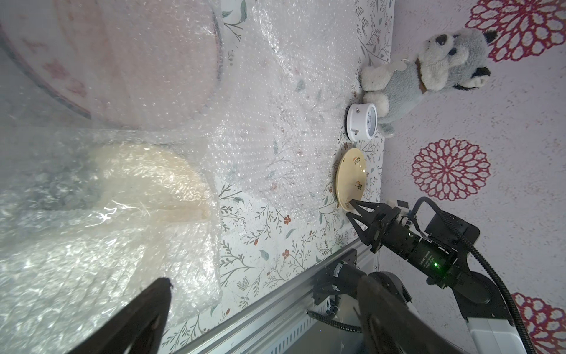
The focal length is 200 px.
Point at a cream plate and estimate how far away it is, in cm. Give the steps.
Location: (350, 175)
Opposite edges: (350, 148), (350, 211)
Span in the image = 211 - 148 = 63 px
Actual span ≈ 15.0 cm
Depth = focal length × actual span / span in the image = 200 × 15.0 / 63 = 47.6 cm
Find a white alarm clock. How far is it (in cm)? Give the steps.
Location: (362, 114)
Opposite edges: (360, 104), (362, 139)
Span in the image = √((362 - 360)² + (139 - 104)²) = 35 px
Actual span ≈ 8.0 cm
Depth = focal length × actual span / span in the image = 200 × 8.0 / 35 = 45.7 cm
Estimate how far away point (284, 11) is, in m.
0.311
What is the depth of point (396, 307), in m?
0.070
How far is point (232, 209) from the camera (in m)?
0.283
